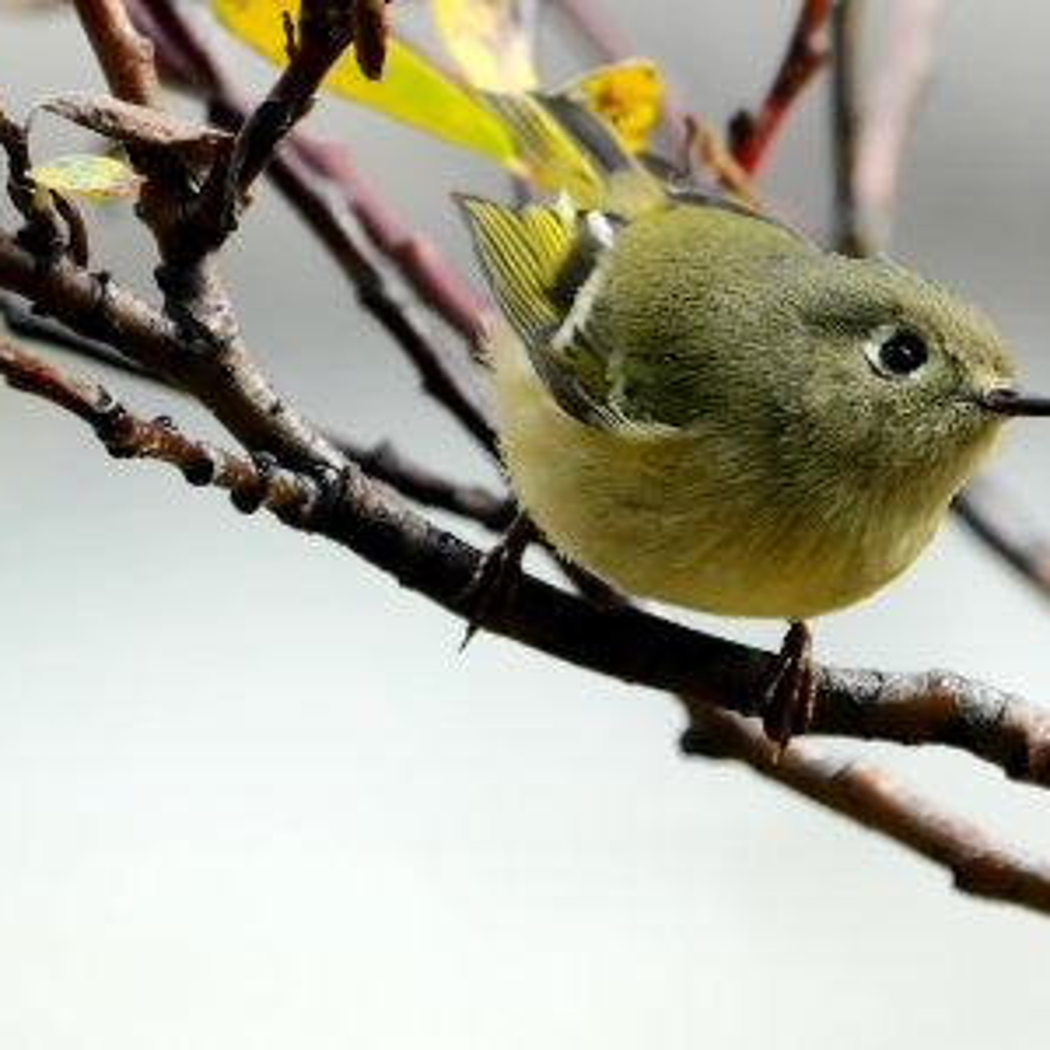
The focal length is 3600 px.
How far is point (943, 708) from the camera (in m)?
0.528
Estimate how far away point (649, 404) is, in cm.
63.5
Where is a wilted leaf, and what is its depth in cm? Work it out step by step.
Location: (134, 124)
Edge pixels: (40, 99), (229, 141)
Apparent size = √((229 − 40)² + (141 − 99)²) = 194 px
Real size ≈ 2.4 cm
Depth = focal length × real size / apparent size = 3600 × 2.4 / 194 = 44.5 cm
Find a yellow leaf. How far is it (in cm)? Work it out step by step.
Location: (85, 176)
Edge pixels: (29, 173), (141, 180)
Apparent size = √((141 − 29)² + (180 − 173)²) = 112 px
Real size ≈ 1.4 cm
Depth = focal length × real size / apparent size = 3600 × 1.4 / 112 = 45.0 cm
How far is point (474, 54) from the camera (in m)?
0.576
